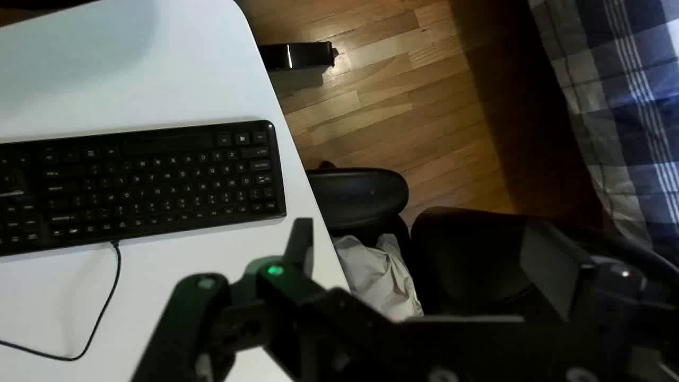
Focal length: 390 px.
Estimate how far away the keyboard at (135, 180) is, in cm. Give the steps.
Physical size ≈ 13.7 cm
Edges: (129, 132), (143, 235)
Size in pixels = sqrt((143 - 129)^2 + (235 - 132)^2) = 104 px
Depth = focal length * physical size / size in pixels = 390 * 13.7 / 104 = 51.4 cm
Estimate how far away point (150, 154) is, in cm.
51.4
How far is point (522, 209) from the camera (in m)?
1.454
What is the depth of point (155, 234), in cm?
51.5
